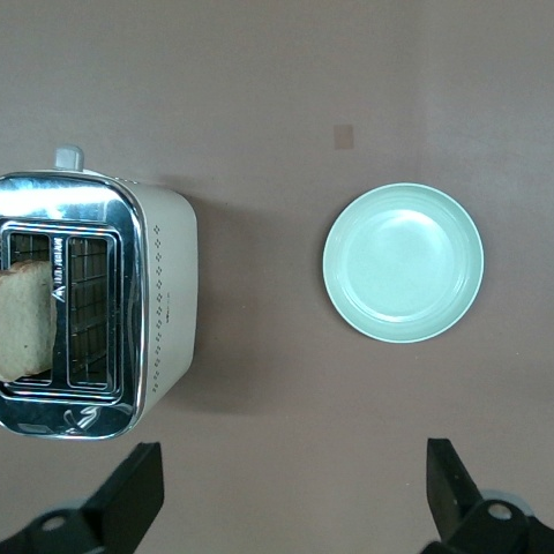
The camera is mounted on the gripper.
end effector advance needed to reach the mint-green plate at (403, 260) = 41.0 cm
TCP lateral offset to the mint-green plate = right 10.8 cm
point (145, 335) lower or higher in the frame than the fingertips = higher
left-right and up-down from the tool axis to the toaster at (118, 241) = left 17.3 cm / up 7.7 cm
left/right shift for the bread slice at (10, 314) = left 26.1 cm
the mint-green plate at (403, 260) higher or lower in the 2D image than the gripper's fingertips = higher
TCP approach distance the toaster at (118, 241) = 23.6 cm
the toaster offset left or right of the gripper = left 17.3 cm
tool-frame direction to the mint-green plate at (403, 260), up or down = up
